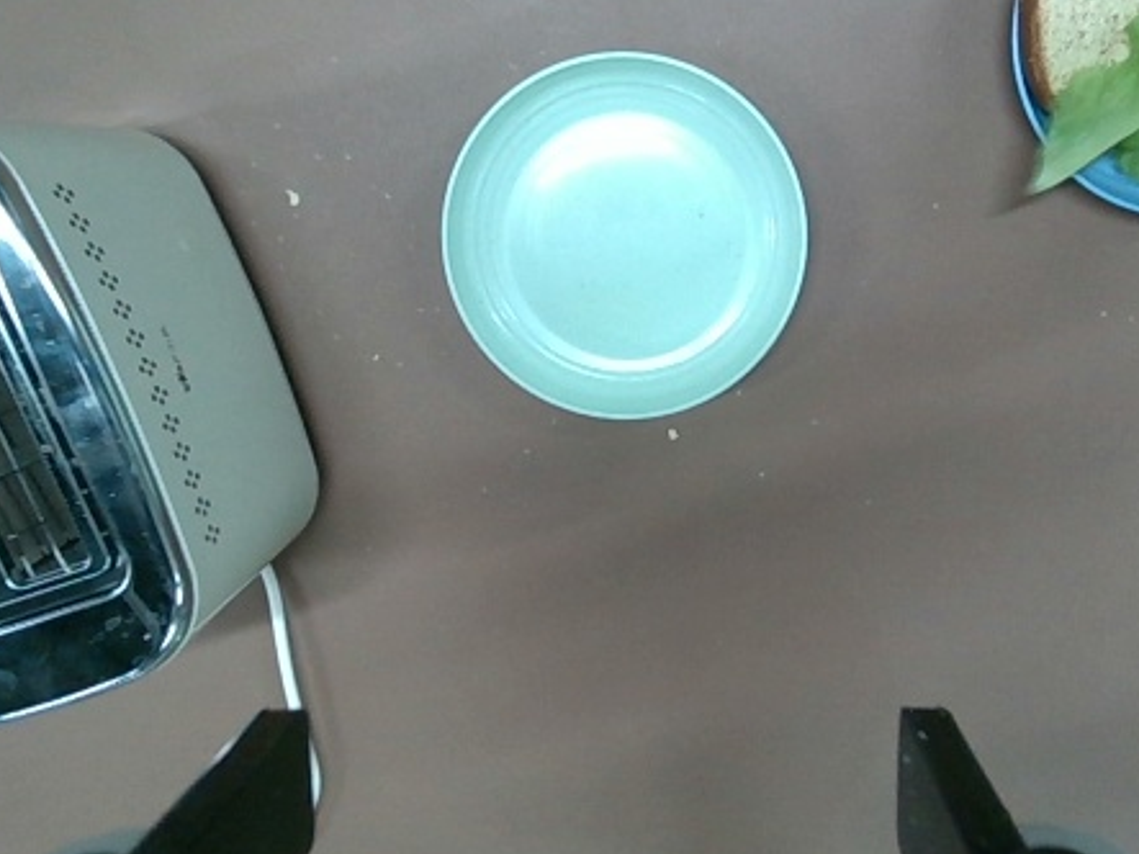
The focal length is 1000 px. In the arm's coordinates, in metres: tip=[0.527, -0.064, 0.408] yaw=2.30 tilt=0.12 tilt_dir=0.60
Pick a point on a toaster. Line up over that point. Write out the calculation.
Toaster: pixel (50, 302)
Spot straight below the gripper: (663, 311)
Offset right in the picture ≈ -0.236 m
Offset up in the picture ≈ 0.039 m
Picture right, in the arm's axes = (cos(yaw), sin(yaw)) = (cos(2.30), sin(2.30)) = (-0.666, 0.746)
Picture up, in the arm's axes = (-sin(yaw), cos(yaw)) = (-0.746, -0.666)
Move = offset right × picture right + offset up × picture up = -0.236 × (-0.666, 0.746) + 0.039 × (-0.746, -0.666) = (0.128, -0.202) m
Goal = tip + move = (0.527, -0.064) + (0.128, -0.202) = (0.655, -0.266) m
Distance to move = √(0.128² + (-0.202)²) = 0.239 m
Lined up to begin with (within 0.02 m)? 0.239 ≥ 0.02, so no
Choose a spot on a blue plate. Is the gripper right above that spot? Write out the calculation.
Blue plate: pixel (626, 212)
Spot straight below the gripper: (663, 311)
Offset right in the picture ≈ -0.019 m
Offset up in the picture ≈ 0.056 m
Picture right, in the arm's axes = (cos(yaw), sin(yaw)) = (cos(2.30), sin(2.30)) = (-0.666, 0.746)
Picture up, in the arm's axes = (-sin(yaw), cos(yaw)) = (-0.746, -0.666)
Move = offset right × picture right + offset up × picture up = -0.019 × (-0.666, 0.746) + 0.056 × (-0.746, -0.666) = (-0.029, -0.051) m
Goal = tip + move = (0.527, -0.064) + (-0.029, -0.051) = (0.498, -0.115) m
Distance to move = √((-0.029)² + (-0.051)²) = 0.059 m
Lined up (within 0.02 m)? 0.059 ≥ 0.02, so no
